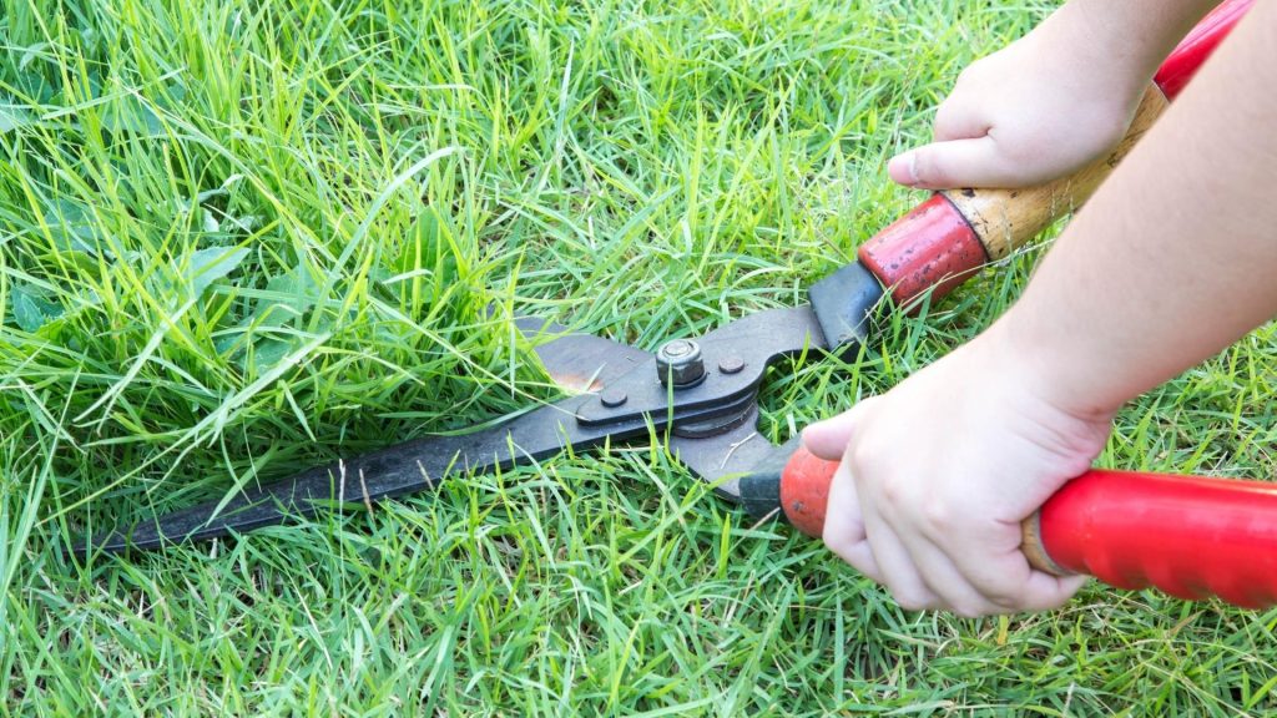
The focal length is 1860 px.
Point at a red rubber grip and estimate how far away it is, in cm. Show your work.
Position in the image: (924, 252)
Opposite edges: (868, 269), (974, 234)
Span in the image = √((974 − 868)² + (269 − 234)²) = 112 px
Actual span ≈ 4.8 cm
Distance = focal length × actual span ÷ span in the image = 1860 × 4.8 ÷ 112 = 79.7 cm
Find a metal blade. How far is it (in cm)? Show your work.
Position in the image: (362, 478)
Opposite edges: (77, 551), (606, 431)
Span in the image = √((606 − 77)² + (551 − 431)²) = 542 px
Actual span ≈ 23.0 cm
Distance = focal length × actual span ÷ span in the image = 1860 × 23.0 ÷ 542 = 78.9 cm
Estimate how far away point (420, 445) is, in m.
0.80
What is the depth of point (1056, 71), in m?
0.78
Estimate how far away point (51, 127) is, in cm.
85.7
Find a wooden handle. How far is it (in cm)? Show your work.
Position in the image: (983, 221)
Opposite edges: (879, 277), (1165, 106)
Span in the image = √((1165 − 879)² + (277 − 106)²) = 333 px
Actual span ≈ 14.4 cm
Distance = focal length × actual span ÷ span in the image = 1860 × 14.4 ÷ 333 = 80.4 cm
